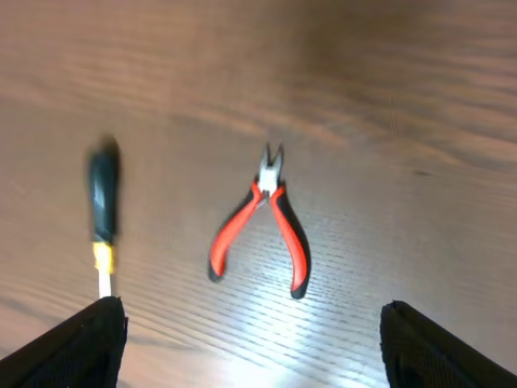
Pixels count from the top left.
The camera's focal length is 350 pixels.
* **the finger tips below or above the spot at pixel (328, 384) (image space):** above
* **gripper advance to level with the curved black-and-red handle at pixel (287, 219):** 14.7 centimeters
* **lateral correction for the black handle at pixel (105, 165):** left
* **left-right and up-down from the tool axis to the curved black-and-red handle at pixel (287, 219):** 2.3 centimeters to the right and 5.5 centimeters down
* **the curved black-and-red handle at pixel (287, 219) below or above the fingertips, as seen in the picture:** above
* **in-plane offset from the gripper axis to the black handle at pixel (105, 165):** 11.6 centimeters to the left and 2.7 centimeters down
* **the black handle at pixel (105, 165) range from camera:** 27.1 centimeters
